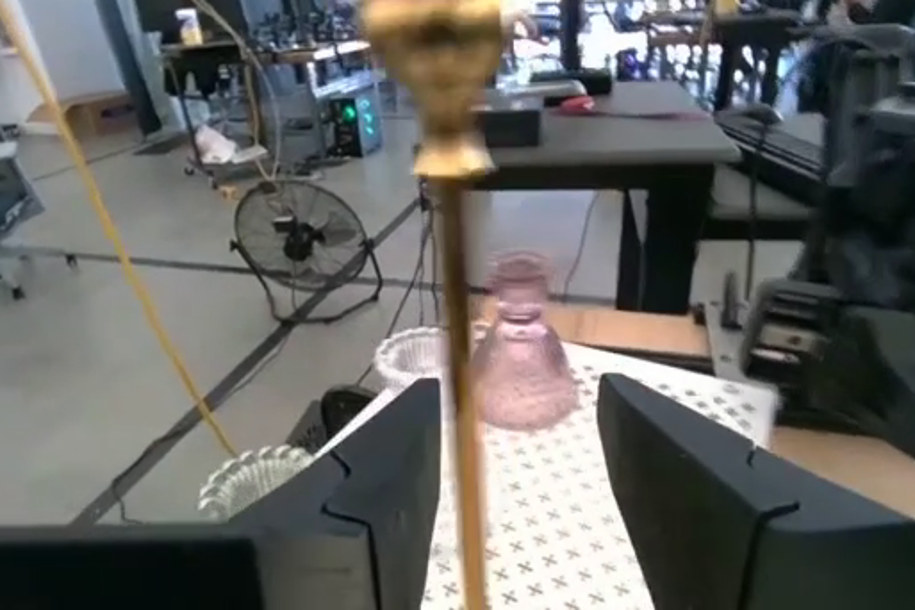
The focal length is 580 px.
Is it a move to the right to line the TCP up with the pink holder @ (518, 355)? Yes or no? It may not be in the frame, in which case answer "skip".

yes

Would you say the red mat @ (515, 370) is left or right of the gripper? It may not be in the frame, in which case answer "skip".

skip

